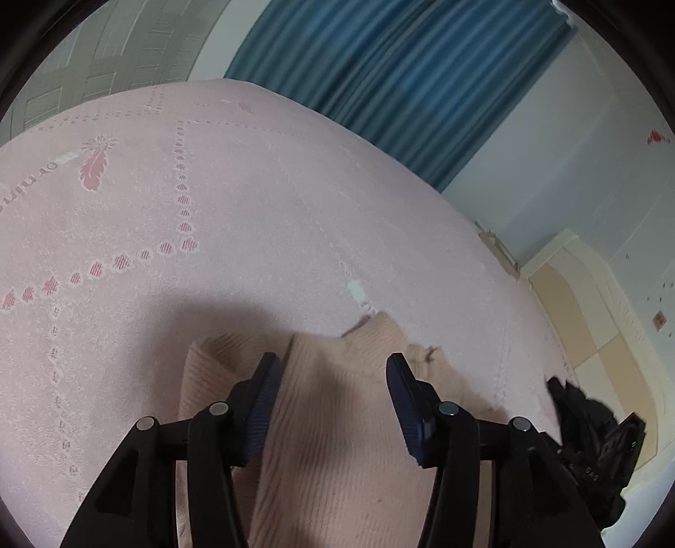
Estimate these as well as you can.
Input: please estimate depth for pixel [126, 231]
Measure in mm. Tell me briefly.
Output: In camera coordinates, pixel [126, 231] has a depth of 183 millimetres.
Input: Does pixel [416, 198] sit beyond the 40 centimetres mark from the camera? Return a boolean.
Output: true
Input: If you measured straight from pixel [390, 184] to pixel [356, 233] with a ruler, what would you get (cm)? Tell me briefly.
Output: The straight-line distance between pixel [390, 184] and pixel [356, 233] is 44.9 centimetres.
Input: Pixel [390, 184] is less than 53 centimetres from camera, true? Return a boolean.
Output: false
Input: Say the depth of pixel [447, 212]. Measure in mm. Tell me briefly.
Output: The camera sees pixel [447, 212] at a depth of 1046 millimetres.
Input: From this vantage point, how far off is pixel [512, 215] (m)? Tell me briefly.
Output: The z-distance from the camera to pixel [512, 215] is 1.850 metres.
